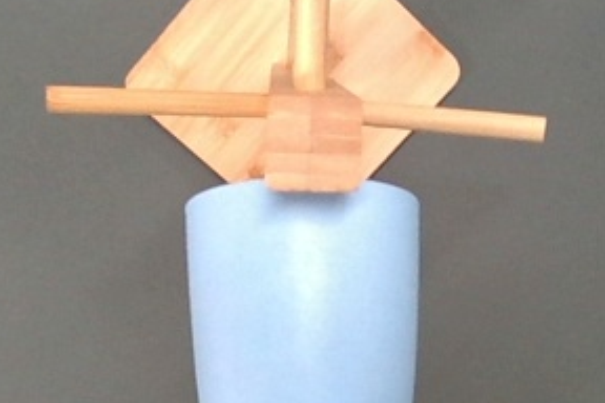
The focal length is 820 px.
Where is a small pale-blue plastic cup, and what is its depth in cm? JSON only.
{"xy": [303, 280], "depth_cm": 23.4}
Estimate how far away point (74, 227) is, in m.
0.555
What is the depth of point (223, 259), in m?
0.246
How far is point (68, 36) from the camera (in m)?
0.522
